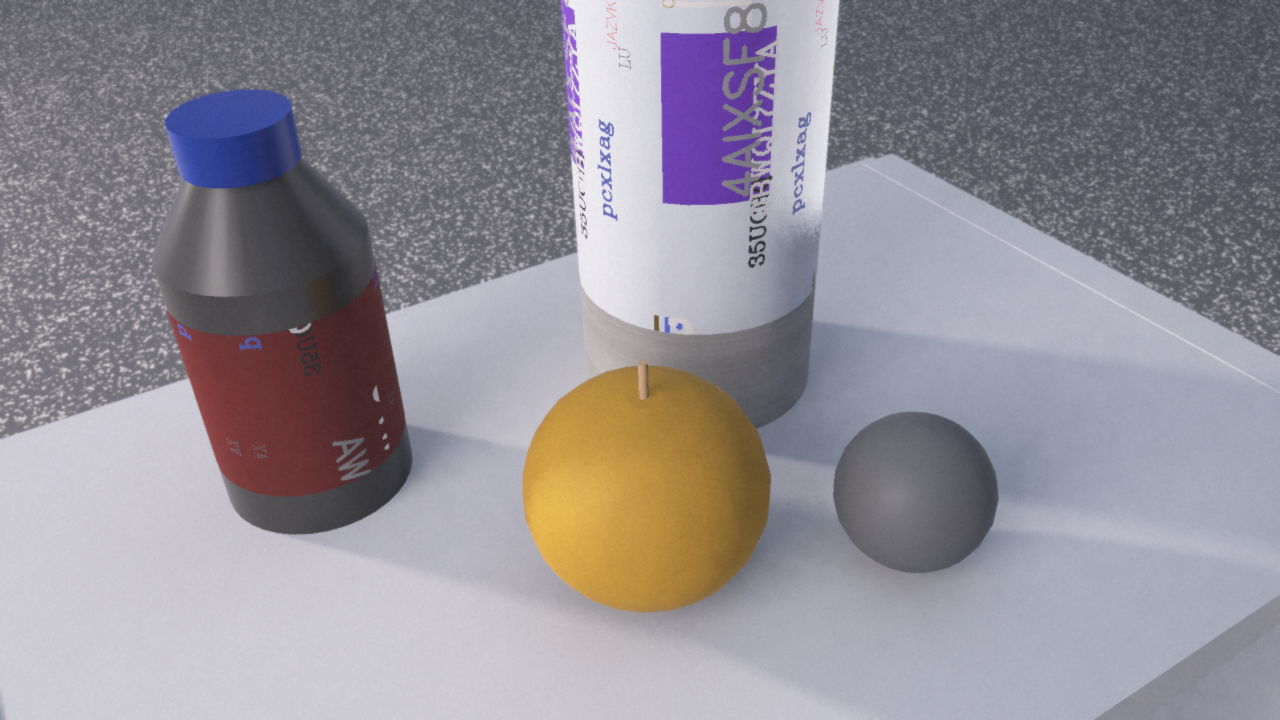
Query: If I drew a straight line from the bottle @ column 279, row 320 to the ball @ column 915, row 492, how long would it be?
[A] 31.2cm [B] 59.2cm [C] 16.5cm
Result: C
Query: Is the ball more than 5.8cm wide, edge to edge?
[A] No [B] Yes
Result: A
Query: is the bottle @ column 279, row 320 over 7cm wide
[A] No [B] Yes
Result: A
Query: What is the real-world size of the bottle @ column 279, row 320 at its longest?
[A] 12.4cm [B] 18.1cm [C] 8.5cm
Result: A
